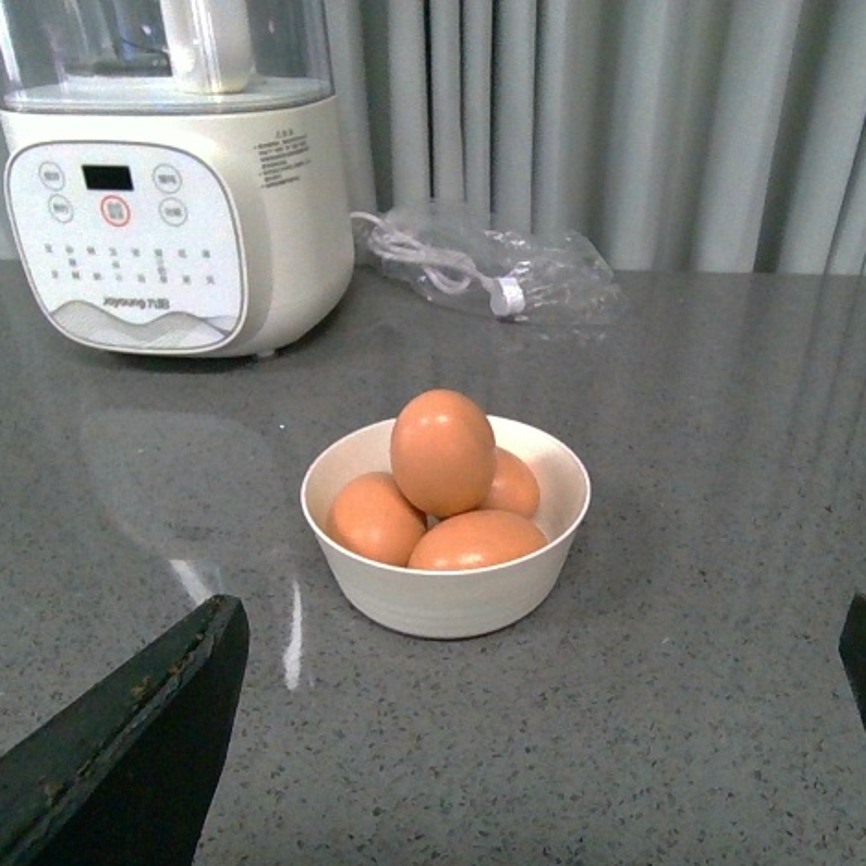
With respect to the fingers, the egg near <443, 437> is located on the left.
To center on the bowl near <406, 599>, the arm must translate left.
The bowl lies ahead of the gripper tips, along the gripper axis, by 131 mm.
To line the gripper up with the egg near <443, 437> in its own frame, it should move 19 mm to the left and 66 mm down.
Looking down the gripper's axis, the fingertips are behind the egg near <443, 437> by 170 mm.
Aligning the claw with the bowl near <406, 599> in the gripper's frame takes 32 mm to the left and 113 mm down.
